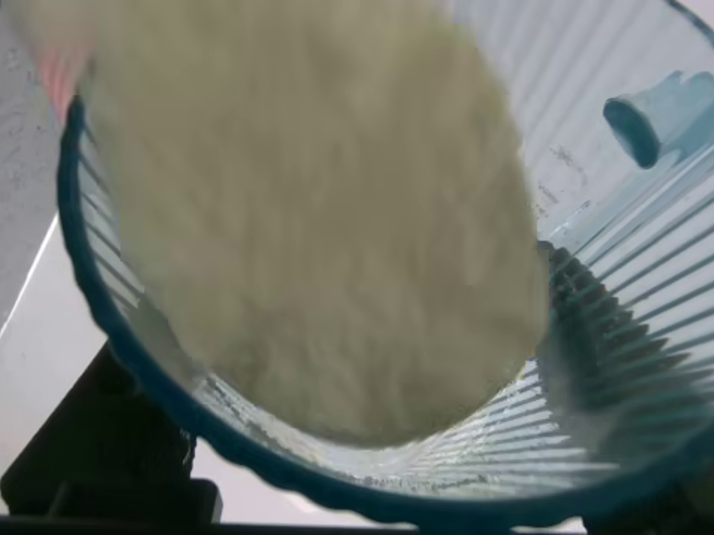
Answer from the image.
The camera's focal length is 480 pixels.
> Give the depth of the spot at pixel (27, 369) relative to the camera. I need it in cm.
It's 71.9 cm away.
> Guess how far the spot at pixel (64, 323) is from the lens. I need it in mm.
Roughly 613 mm from the viewpoint.
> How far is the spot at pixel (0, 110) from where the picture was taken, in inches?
Close to 10.8 in.
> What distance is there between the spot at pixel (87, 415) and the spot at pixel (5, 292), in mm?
Around 599 mm, point to point.
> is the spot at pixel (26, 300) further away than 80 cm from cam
No.
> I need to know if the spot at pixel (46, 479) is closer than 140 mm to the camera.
Yes.
